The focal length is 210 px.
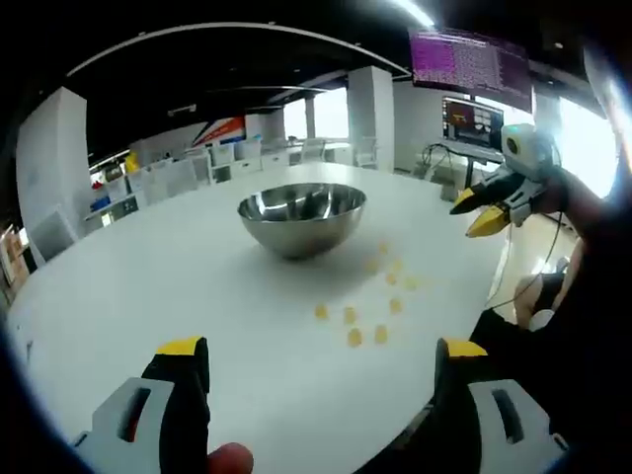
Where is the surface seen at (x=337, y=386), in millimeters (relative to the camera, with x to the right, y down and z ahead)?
(13, 125, 148)

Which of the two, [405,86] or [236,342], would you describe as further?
[405,86]

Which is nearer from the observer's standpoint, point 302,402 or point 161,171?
point 302,402

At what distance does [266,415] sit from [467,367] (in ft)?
0.501

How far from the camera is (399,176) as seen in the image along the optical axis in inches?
34.83

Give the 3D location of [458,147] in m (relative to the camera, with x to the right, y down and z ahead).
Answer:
(0.572, -0.391, 0.678)

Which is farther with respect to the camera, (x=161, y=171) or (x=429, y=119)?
(x=429, y=119)

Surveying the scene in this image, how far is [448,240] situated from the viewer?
14.02 inches

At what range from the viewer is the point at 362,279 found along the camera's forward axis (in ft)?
0.909

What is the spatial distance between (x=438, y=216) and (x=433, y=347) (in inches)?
14.92

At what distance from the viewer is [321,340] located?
0.195 meters

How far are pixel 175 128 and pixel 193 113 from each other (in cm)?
105.6

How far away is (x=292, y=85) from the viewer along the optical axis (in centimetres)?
456.7

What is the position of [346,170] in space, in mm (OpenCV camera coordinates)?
(122, -363, 1031)

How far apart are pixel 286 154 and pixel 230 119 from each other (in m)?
5.589

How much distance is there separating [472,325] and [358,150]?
11.227ft

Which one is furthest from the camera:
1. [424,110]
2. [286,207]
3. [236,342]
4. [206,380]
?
[424,110]

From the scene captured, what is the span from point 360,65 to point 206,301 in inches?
201.53

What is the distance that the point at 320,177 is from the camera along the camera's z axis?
89.4cm

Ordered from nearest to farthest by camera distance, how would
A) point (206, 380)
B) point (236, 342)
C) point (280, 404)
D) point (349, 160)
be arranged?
point (206, 380) → point (280, 404) → point (236, 342) → point (349, 160)

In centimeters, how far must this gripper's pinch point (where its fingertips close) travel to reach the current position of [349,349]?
8.6

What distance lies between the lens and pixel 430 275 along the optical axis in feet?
0.895

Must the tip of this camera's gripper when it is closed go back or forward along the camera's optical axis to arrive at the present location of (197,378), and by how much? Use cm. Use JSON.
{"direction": "back", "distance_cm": 6.2}

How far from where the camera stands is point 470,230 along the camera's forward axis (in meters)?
0.210

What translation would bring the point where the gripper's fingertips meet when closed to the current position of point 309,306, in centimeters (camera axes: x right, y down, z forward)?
(-1.3, 2.7, 11.4)

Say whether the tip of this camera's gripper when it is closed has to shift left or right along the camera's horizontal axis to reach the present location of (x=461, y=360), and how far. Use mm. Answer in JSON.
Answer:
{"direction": "right", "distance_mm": 64}

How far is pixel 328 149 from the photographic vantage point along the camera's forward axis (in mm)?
2892
